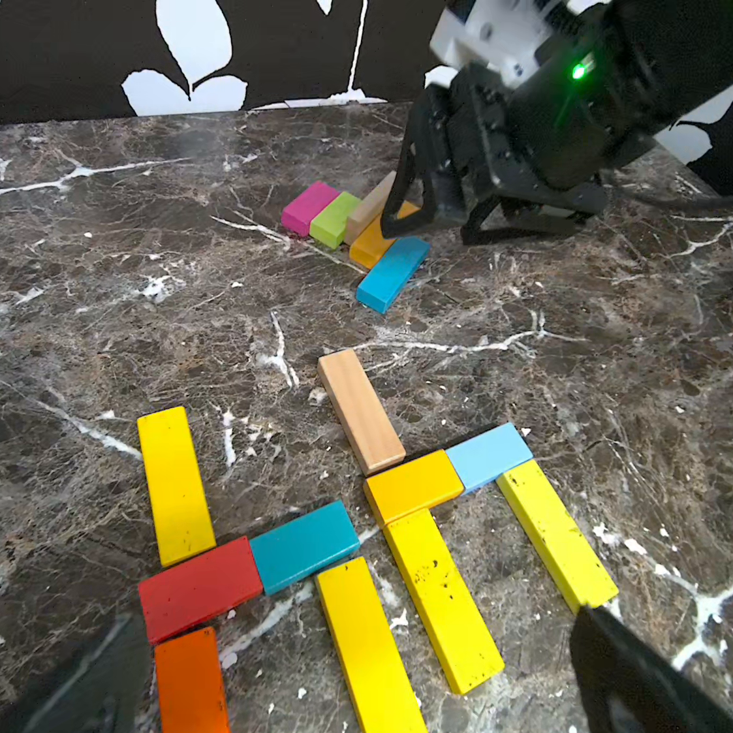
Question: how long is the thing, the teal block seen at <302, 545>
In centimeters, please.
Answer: It measures roughly 5.9 centimeters.

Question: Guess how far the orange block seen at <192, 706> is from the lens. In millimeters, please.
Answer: It's roughly 210 millimeters from the lens.

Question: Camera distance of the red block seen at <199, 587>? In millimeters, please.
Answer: 236 millimeters or so.

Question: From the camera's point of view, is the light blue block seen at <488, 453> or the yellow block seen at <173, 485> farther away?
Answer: The light blue block.

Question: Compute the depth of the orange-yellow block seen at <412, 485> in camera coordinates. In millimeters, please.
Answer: 286 millimeters or so.

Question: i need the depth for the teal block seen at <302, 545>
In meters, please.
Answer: The depth is 0.255 meters.

